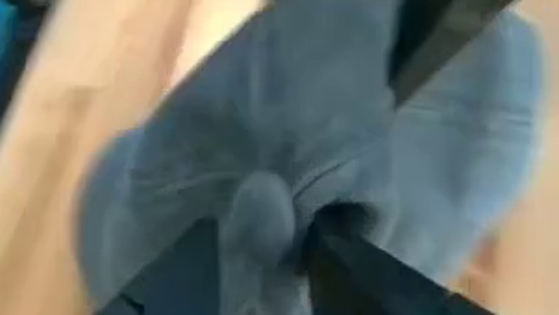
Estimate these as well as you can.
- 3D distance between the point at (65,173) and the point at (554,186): 25 centimeters
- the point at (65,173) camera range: 32 centimeters
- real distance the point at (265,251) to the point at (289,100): 3 centimeters
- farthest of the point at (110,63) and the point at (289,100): The point at (110,63)
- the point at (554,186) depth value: 29 centimeters
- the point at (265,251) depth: 12 centimeters
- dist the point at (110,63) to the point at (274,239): 26 centimeters
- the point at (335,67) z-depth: 14 centimeters
